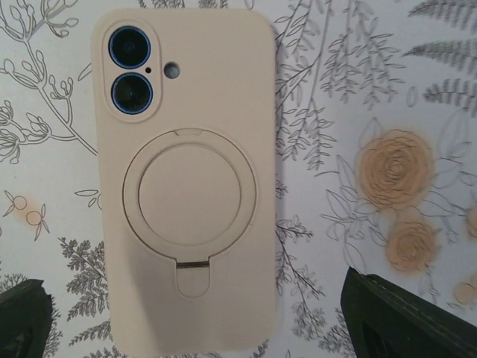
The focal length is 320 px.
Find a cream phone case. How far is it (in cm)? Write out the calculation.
Location: (187, 152)
Edge pixels: (100, 184), (273, 176)
Apparent size = √((273 - 100)² + (184 - 176)²) = 173 px
Real size ≈ 7.9 cm
Depth = focal length · real size / apparent size = 320 · 7.9 / 173 = 14.6 cm
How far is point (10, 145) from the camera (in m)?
0.139
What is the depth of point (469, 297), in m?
0.170
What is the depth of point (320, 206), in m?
0.155
